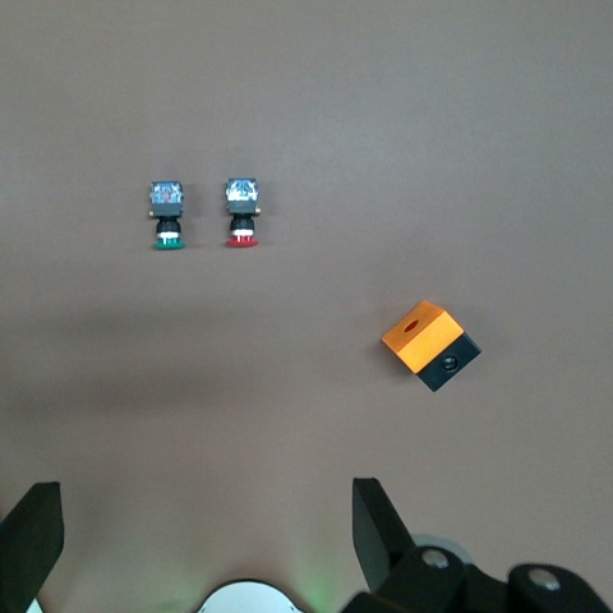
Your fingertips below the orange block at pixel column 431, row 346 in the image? yes
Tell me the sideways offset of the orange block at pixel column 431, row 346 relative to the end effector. right by 22.7 centimetres
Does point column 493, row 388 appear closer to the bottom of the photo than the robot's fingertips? no
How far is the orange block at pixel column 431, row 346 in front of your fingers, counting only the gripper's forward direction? approximately 38.4 centimetres
